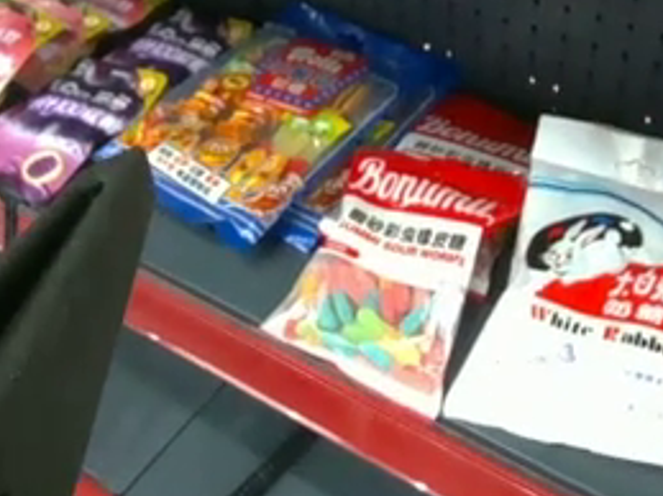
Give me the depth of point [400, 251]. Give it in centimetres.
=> 54.8 cm
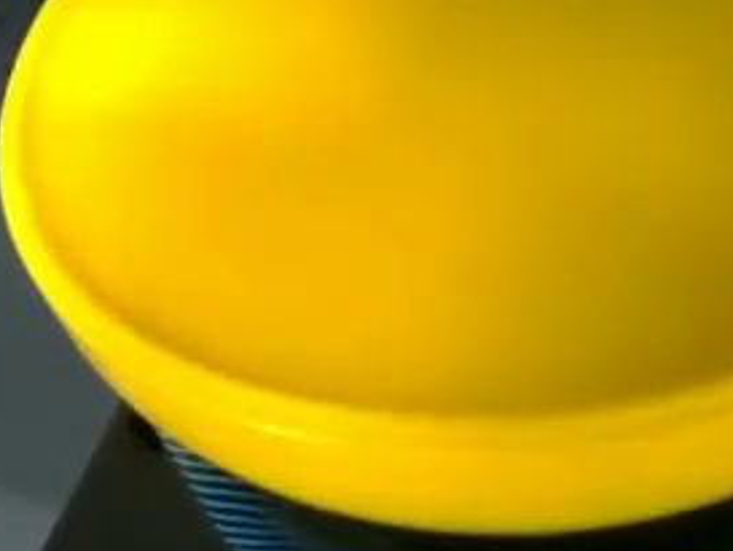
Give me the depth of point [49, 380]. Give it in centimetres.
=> 31.3 cm
